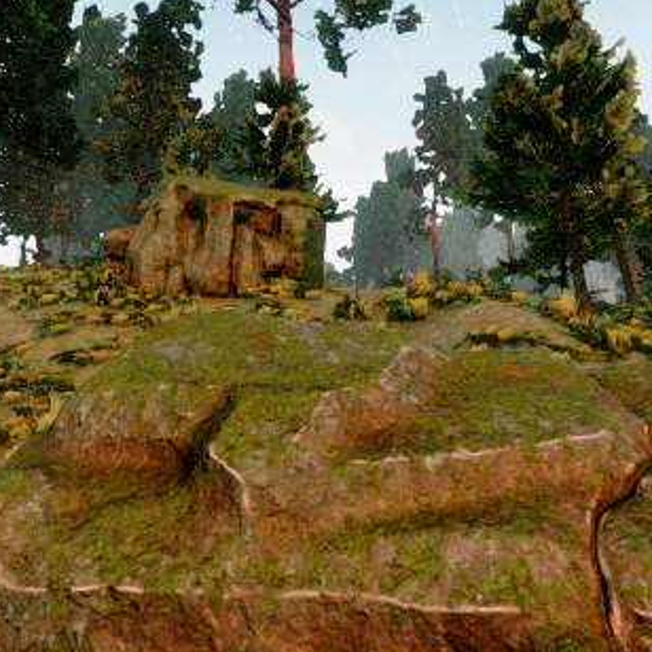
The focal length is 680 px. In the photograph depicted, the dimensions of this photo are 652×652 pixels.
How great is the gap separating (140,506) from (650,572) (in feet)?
7.08

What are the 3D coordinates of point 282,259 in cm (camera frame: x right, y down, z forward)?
(-90, -149, 1425)

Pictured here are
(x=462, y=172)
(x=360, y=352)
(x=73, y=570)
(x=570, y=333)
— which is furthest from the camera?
(x=462, y=172)

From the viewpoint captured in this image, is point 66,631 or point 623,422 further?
point 623,422

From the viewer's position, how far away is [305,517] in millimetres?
3057

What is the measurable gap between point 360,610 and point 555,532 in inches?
33.7

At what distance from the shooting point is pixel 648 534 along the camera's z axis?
112 inches

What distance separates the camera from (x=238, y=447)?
10.6 ft

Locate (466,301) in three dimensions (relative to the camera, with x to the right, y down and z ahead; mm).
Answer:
(2191, -438, 10467)

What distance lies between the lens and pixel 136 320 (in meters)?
11.3

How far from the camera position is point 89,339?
1078cm

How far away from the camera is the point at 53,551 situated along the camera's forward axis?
3.15 metres

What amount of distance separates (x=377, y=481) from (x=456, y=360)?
49.3 inches

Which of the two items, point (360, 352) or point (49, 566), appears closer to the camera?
point (49, 566)

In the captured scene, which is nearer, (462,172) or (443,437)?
(443,437)

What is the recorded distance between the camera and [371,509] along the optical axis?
121 inches

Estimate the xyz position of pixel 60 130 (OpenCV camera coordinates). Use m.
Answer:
(-15.14, -11.36, 37.94)

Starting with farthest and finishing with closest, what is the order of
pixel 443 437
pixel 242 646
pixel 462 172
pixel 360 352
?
pixel 462 172
pixel 360 352
pixel 443 437
pixel 242 646

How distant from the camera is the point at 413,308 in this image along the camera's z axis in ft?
34.5

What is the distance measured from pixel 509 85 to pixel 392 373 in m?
17.6

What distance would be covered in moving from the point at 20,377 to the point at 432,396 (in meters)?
7.62

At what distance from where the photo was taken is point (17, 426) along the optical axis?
8.78 meters

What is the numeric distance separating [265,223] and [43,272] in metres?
4.55
